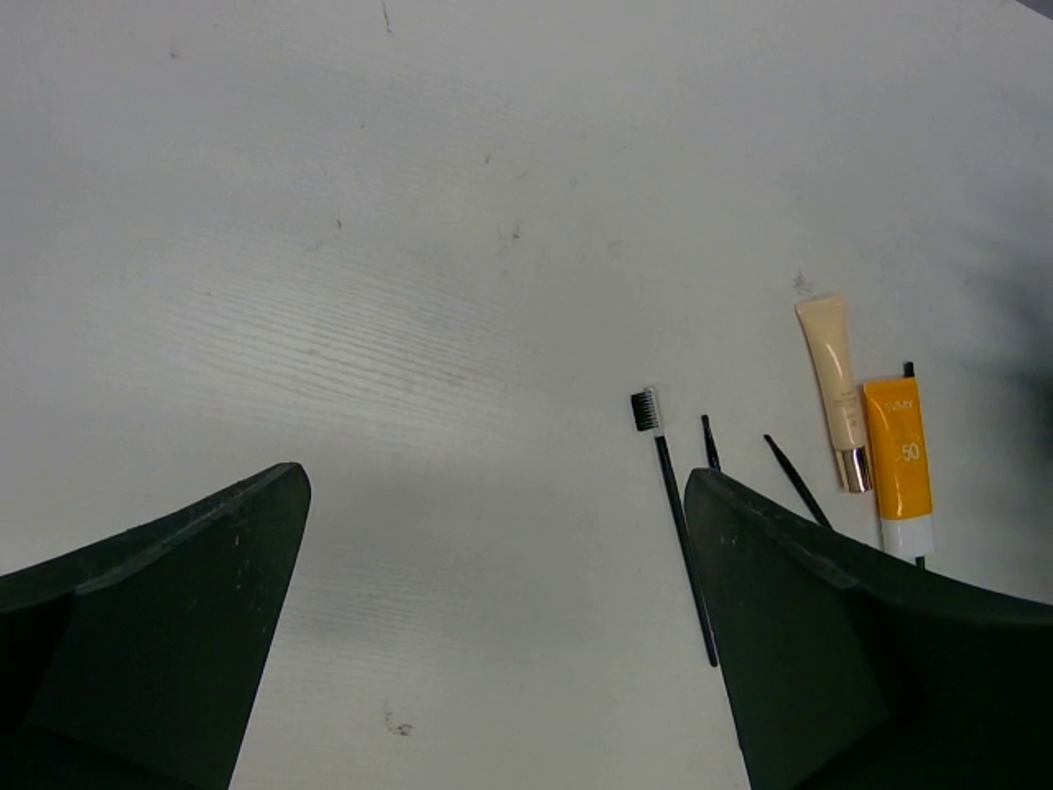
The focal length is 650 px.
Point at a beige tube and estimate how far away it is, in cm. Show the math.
Position in the image: (820, 313)
Opposite edges: (819, 298), (851, 491)
Size in the image = sqrt((851 - 819)^2 + (491 - 298)^2) = 196 px
Real size ≈ 12.5 cm
Distance from the camera = focal length * real size / size in the image = 650 * 12.5 / 196 = 41.5 cm
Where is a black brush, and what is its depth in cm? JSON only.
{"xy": [645, 402], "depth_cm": 37.5}
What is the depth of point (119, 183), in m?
0.302
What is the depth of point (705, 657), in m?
0.386
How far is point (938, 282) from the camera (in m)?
0.440
